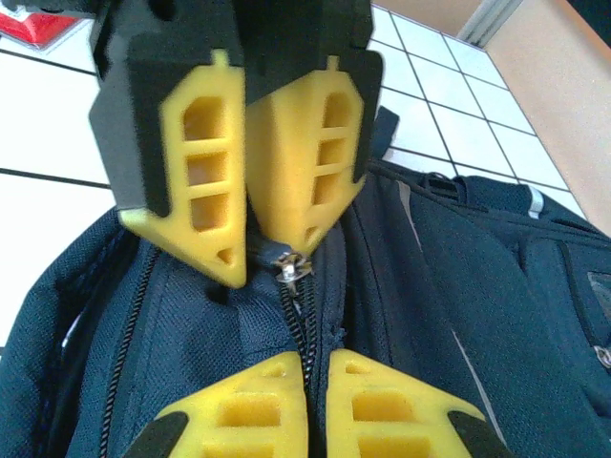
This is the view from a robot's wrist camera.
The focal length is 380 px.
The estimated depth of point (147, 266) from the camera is 10.9 cm.
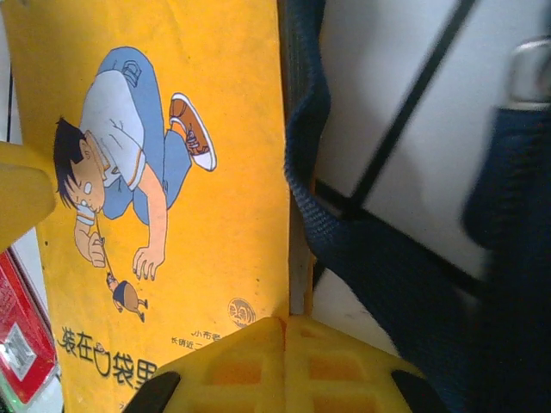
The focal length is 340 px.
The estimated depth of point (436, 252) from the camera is 7.8 cm.
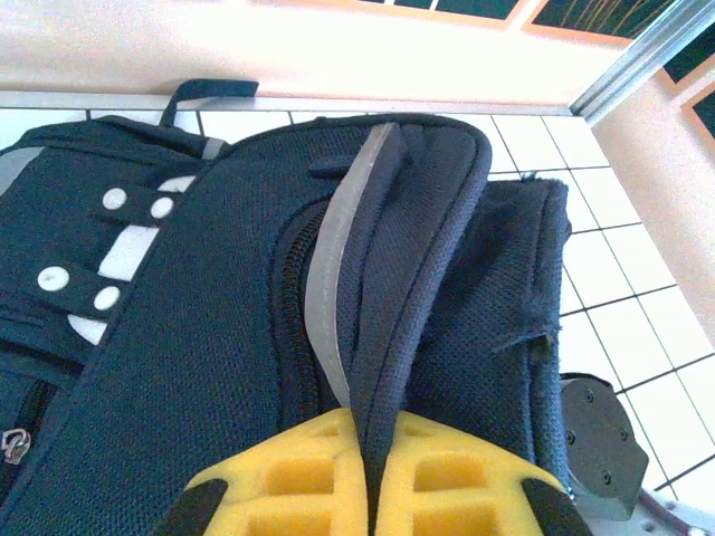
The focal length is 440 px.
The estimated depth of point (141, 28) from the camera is 39.9 cm.
